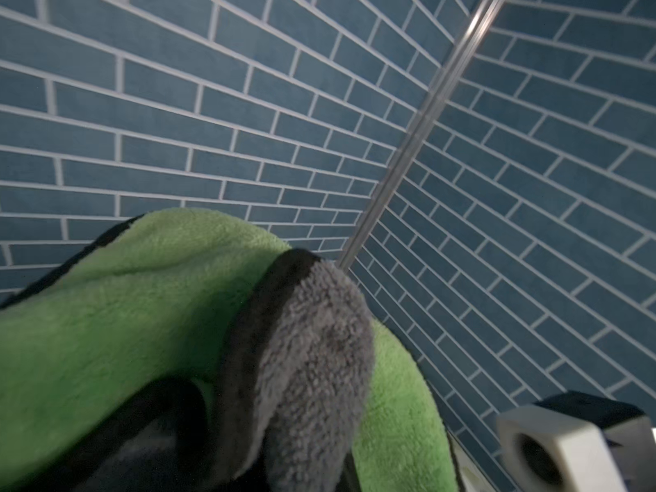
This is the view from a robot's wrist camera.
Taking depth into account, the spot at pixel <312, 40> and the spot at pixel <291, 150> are 6.0 in apart.
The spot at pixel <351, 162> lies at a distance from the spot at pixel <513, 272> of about 14.5 in.
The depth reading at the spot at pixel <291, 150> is 19.5 in.
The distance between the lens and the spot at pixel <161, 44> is 12.0 in.
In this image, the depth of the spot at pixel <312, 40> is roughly 16.0 in.
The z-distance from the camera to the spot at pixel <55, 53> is 10.1 in.
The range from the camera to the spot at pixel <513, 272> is 21.8 in.
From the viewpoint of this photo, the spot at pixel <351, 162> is 23.8 in away.
